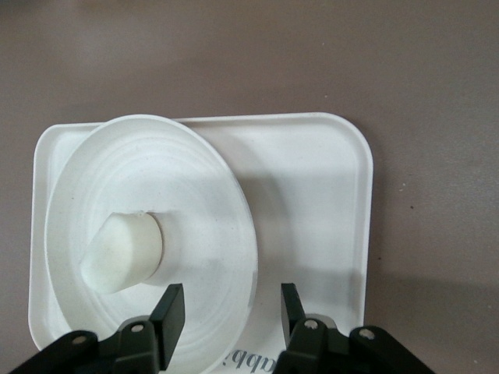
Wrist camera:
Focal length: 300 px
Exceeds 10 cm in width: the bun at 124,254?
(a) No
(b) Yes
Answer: a
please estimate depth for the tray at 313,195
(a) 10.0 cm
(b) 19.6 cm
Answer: b
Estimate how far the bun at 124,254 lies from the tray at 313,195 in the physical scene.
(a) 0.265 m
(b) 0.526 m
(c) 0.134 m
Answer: c
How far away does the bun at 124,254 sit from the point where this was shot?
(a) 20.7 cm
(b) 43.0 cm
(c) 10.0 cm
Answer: a
